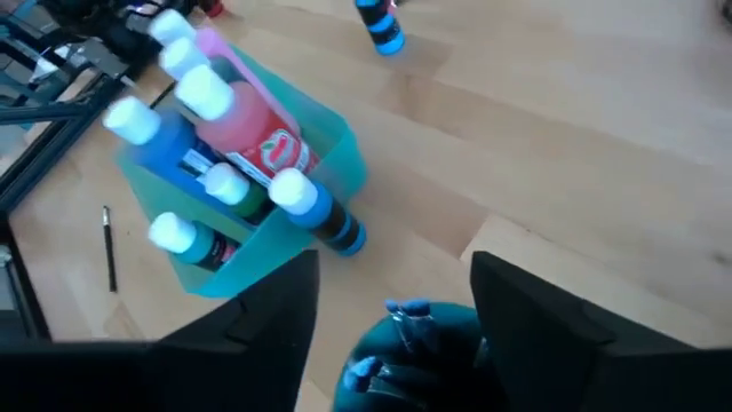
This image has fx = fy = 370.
| the big pink bottle seen at <243, 127> left-right relation to gripper | left |
| the blue bottle seen at <318, 213> left-right relation to gripper | left |
| forward reach from the jaw tips to the big pink bottle seen at <243, 127> | 15 cm |
| the blue bottle seen at <318, 213> camera range | 26 cm |
